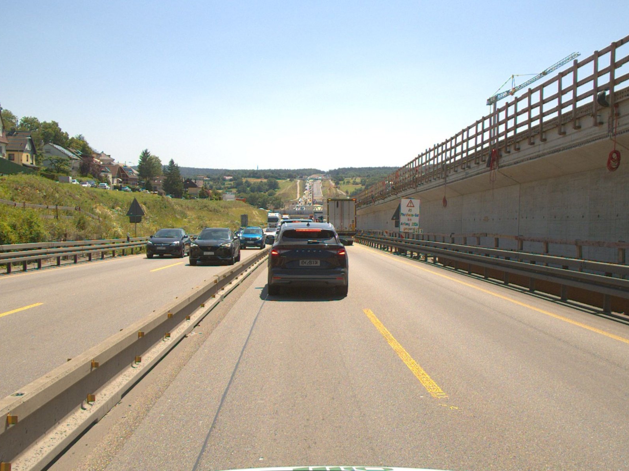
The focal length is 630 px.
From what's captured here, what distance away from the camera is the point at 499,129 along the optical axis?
26.8 m

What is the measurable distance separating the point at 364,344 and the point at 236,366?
6.81 ft

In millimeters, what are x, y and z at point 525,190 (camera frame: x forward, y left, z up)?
(26804, -8894, 1784)

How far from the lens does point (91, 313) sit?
1125 cm

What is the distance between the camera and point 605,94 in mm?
17101

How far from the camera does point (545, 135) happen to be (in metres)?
22.0

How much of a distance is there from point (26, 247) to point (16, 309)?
11160 mm

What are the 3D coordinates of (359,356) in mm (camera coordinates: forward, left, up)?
(7717, -542, -1402)

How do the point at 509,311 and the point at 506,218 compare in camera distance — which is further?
the point at 506,218

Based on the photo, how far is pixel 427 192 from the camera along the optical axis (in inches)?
1738

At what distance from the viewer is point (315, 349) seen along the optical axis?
26.5 ft

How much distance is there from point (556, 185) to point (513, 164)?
84.2 inches

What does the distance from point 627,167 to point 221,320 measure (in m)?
13.7

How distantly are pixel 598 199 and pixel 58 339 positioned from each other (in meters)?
17.2

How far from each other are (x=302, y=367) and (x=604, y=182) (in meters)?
16.1

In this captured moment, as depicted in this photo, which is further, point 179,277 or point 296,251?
point 179,277

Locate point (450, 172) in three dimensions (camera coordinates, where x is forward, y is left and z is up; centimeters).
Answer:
(3577, -764, 341)

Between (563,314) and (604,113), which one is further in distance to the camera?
(604,113)

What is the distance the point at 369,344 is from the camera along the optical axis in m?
8.42

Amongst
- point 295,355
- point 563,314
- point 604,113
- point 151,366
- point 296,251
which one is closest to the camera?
point 151,366

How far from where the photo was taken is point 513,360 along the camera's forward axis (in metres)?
7.47

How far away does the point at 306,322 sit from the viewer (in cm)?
1026

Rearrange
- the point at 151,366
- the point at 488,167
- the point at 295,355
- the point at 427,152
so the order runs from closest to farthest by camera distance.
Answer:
the point at 151,366
the point at 295,355
the point at 488,167
the point at 427,152
